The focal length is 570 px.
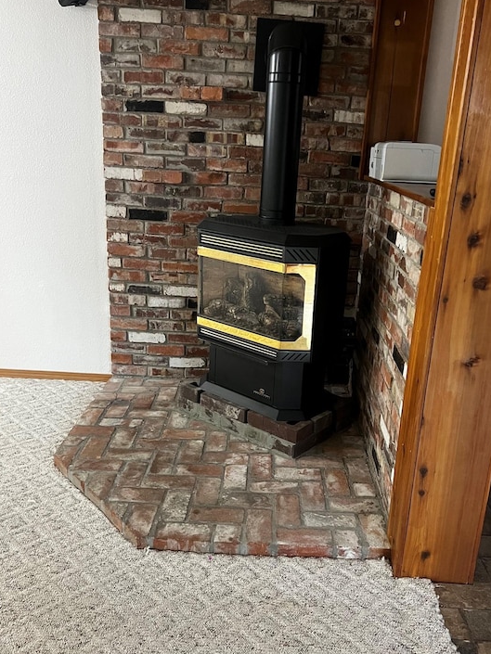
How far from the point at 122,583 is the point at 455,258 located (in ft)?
4.52

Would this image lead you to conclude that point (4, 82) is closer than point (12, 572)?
No

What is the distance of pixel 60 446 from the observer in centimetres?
245

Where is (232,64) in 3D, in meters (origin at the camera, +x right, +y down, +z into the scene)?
(-0.06, -1.24, 2.73)

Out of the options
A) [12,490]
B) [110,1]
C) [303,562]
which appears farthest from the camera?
[110,1]

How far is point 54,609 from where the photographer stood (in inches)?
65.1

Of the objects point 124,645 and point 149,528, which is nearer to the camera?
point 124,645

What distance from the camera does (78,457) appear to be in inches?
92.4

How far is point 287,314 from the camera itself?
2351mm

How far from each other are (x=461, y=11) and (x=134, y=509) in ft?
6.04

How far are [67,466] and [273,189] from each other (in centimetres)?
142

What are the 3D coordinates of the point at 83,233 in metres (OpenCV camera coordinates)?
(-0.84, -0.49, 3.01)

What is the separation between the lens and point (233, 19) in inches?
105

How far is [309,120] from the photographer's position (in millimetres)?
2795

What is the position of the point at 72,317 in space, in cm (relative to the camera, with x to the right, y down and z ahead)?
(-94, -5, 314)

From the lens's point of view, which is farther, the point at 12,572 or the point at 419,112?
the point at 419,112

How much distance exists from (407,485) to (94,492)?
1.14 m

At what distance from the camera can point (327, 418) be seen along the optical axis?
2545 millimetres

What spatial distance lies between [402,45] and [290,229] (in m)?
1.10

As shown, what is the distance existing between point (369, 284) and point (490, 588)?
140cm

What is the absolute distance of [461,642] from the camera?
1.58 metres

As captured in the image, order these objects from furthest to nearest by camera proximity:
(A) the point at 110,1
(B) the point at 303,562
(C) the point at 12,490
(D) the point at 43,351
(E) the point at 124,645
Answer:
1. (D) the point at 43,351
2. (A) the point at 110,1
3. (C) the point at 12,490
4. (B) the point at 303,562
5. (E) the point at 124,645

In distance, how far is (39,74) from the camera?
9.18 feet
